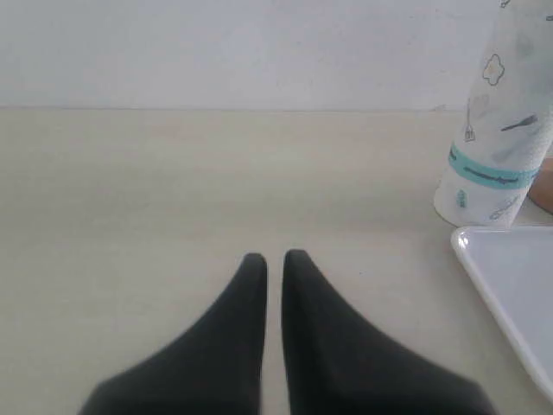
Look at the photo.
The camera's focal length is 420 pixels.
How far forward along the gripper's pointing direction does the paper towel roll at (498,151) sit relative to the gripper's fingertips? Reply in plain English.
Answer:
Looks like 269 mm.
If the gripper were to line up with the paper towel roll at (498,151), would it shift left or right? Reply in plain English.
Answer:
Confirmed: right.
